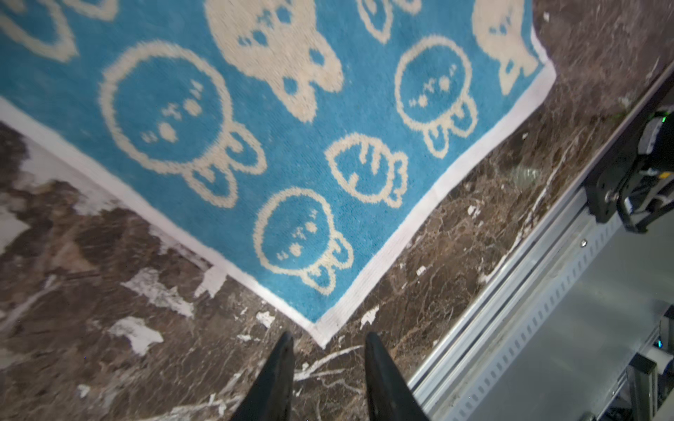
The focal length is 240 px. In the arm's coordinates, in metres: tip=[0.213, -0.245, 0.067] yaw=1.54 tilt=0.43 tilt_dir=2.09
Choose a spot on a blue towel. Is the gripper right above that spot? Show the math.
Blue towel: at (284, 127)
Spot straight below the gripper: (291, 276)
Offset right in the picture: about -0.001 m
Offset up in the picture: about 0.081 m
Picture right, in the arm's axes = (cos(yaw), sin(yaw)) = (cos(1.54), sin(1.54)) = (0.031, 1.000)
Picture up, in the arm's axes = (-sin(yaw), cos(yaw)) = (-1.000, 0.031)
Move = offset right * picture right + offset up * picture up = -0.001 * (0.031, 1.000) + 0.081 * (-1.000, 0.031) = (-0.081, 0.002) m
New position = tip + move = (0.213, -0.245) + (-0.081, 0.002) = (0.132, -0.243) m
Length of the move = sqrt((-0.081)^2 + 0.002^2) = 0.081 m
Lined up (within 0.02 m)? 0.081 >= 0.02, so no
